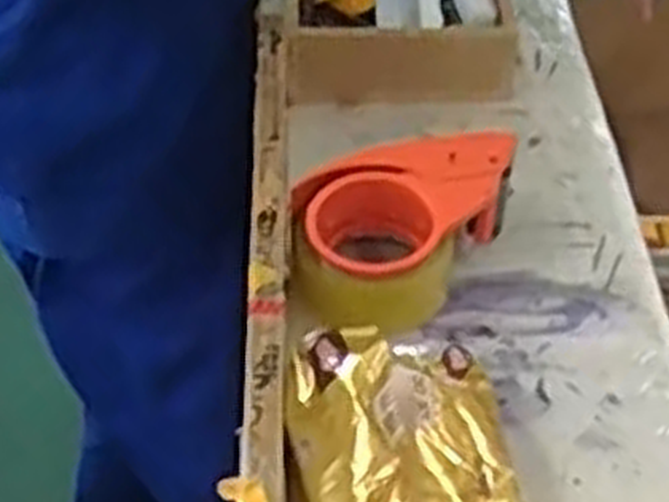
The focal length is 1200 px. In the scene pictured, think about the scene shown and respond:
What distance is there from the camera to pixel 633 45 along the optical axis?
1503 mm

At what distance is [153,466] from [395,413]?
51.1 centimetres

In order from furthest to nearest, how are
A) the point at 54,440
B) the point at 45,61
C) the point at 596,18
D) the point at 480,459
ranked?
1. the point at 54,440
2. the point at 596,18
3. the point at 45,61
4. the point at 480,459

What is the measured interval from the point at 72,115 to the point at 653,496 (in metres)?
0.482

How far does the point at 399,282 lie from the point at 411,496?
0.175 m

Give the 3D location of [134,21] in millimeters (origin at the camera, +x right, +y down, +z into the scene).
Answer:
(-133, -153, 813)

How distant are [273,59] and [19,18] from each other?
0.174 meters

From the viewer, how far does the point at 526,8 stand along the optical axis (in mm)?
925

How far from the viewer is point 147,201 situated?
867 millimetres

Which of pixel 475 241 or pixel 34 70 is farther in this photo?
pixel 34 70

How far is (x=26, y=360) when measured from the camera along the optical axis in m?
1.958

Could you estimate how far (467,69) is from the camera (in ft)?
2.813

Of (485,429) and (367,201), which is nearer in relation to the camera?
(485,429)

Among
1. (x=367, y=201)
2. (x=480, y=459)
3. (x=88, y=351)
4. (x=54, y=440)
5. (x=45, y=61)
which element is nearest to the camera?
(x=480, y=459)

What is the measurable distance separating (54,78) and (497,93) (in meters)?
0.312

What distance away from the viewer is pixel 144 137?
2.782ft

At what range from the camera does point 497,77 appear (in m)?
0.864

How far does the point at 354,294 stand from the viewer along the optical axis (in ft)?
2.331

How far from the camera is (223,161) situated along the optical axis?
0.860 metres

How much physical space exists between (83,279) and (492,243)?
0.347m

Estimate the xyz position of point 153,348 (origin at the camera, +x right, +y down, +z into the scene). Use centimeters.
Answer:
(-13.8, 7.5, 93.0)

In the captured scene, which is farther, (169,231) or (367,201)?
(169,231)

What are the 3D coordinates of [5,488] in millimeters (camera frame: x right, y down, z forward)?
(-484, 350, 1792)
